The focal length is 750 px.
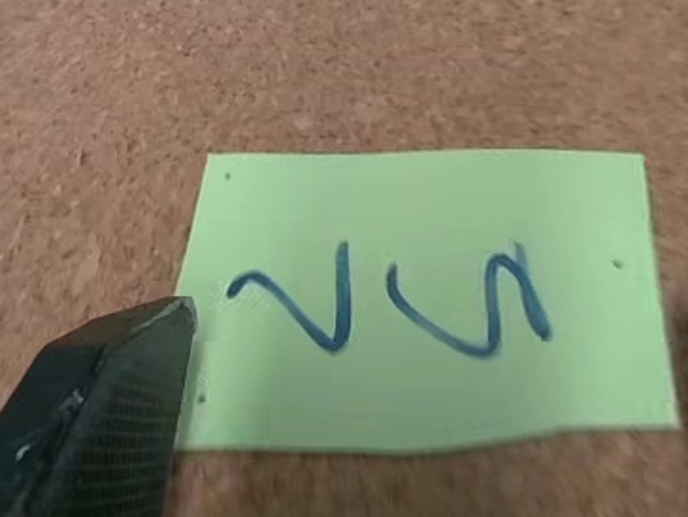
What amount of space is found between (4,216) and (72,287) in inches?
0.90

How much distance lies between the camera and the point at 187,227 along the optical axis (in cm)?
12.9

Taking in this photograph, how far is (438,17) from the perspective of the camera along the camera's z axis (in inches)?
5.74

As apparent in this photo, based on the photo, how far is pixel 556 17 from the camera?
141mm

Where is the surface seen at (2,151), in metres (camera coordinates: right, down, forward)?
(-0.065, -0.020, 0.145)

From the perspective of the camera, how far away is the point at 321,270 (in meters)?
0.120

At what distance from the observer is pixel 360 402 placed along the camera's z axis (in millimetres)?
108

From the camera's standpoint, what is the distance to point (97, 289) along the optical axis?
12.6 centimetres

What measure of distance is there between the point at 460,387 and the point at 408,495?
17mm

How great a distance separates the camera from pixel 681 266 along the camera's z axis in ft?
0.363

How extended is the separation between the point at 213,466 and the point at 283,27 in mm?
89

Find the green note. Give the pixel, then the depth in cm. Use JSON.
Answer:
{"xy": [428, 299], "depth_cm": 11.5}

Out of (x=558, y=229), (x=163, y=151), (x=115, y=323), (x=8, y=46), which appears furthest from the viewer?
(x=8, y=46)

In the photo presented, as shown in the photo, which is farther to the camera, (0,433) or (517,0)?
(517,0)

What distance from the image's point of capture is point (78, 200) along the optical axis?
5.37 inches

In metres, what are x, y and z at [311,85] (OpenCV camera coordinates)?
(-0.006, -0.033, 0.142)

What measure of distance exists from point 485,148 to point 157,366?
0.221ft

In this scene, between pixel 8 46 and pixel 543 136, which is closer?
pixel 543 136
